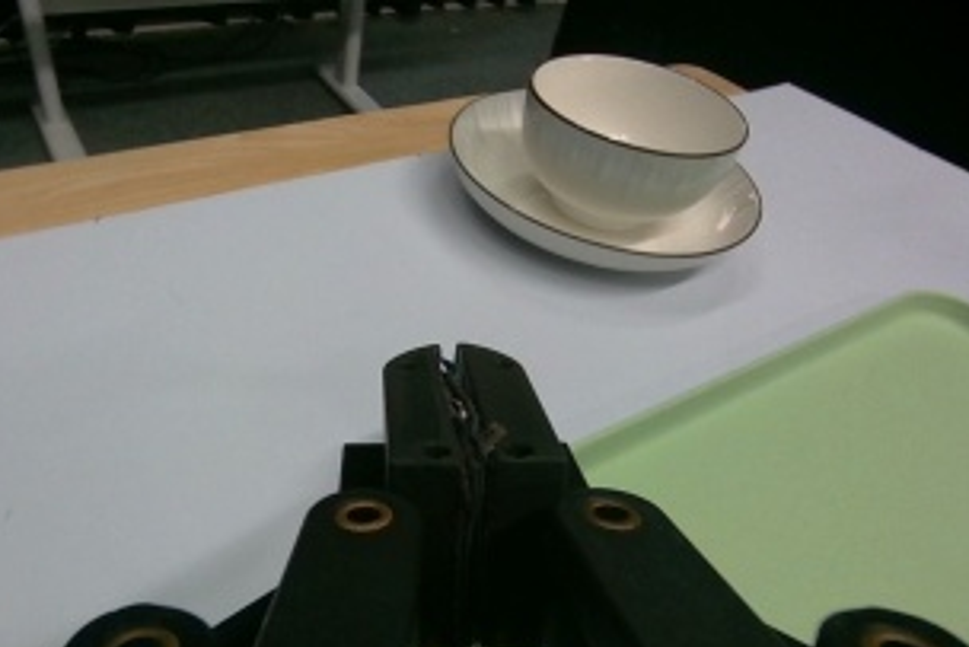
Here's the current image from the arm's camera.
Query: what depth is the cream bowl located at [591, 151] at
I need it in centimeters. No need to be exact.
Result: 33 centimeters.
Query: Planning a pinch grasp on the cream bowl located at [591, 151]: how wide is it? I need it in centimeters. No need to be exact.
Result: 11 centimeters.
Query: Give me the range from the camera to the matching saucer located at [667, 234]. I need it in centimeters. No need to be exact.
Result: 39 centimeters.
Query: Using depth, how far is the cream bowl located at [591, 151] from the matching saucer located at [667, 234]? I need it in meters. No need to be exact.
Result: 0.08 meters.
